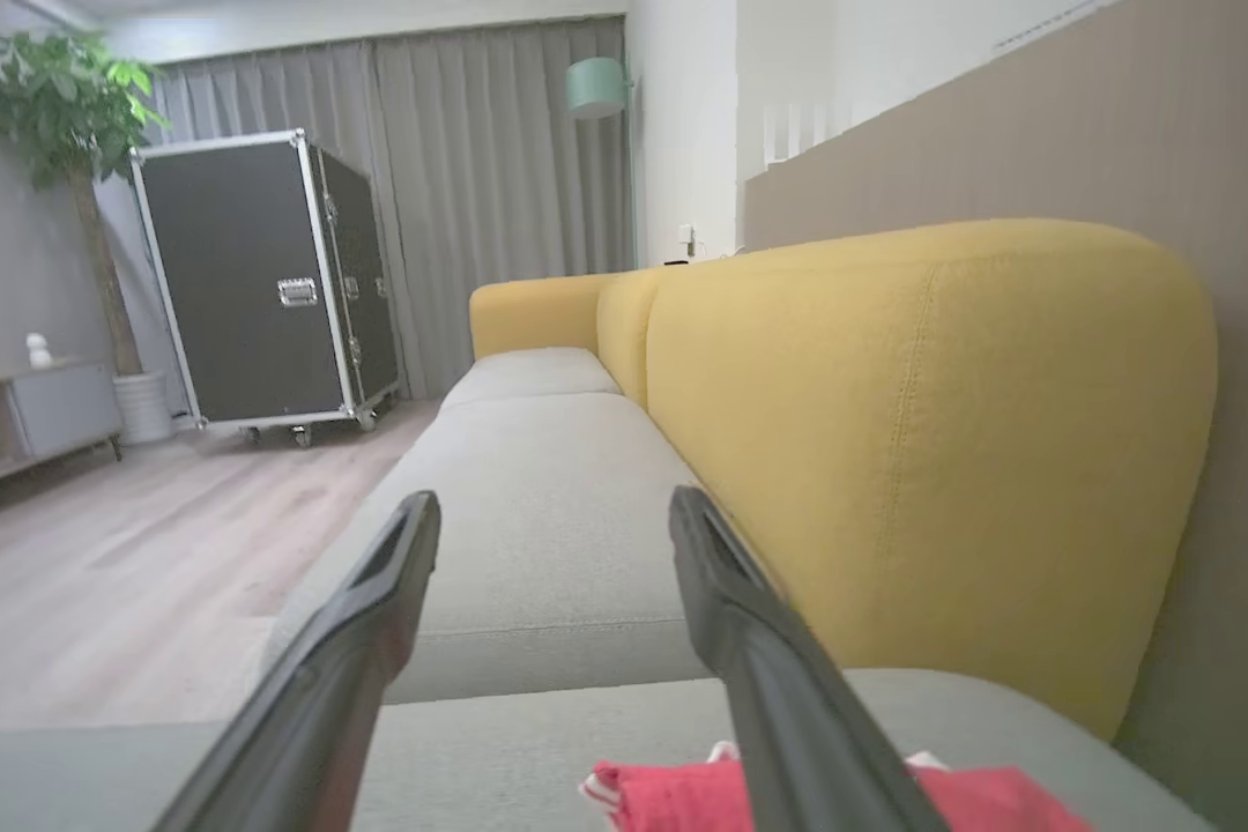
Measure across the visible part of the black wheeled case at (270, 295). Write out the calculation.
Real size: about 128.1 cm
Opposite edges: (242, 136), (297, 440)
Apparent size = sqrt((297 - 242)^2 + (440 - 136)^2) = 309 px
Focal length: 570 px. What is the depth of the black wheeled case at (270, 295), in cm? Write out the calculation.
Depth = focal length * real size / apparent size = 570 * 128.1 / 309 = 236.3 cm
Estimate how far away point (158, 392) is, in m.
2.987
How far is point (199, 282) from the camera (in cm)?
240.8
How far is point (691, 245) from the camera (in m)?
2.137
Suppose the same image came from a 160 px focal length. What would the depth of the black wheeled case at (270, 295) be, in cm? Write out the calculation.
Depth = focal length * real size / apparent size = 160 * 128.1 / 309 = 66.3 cm
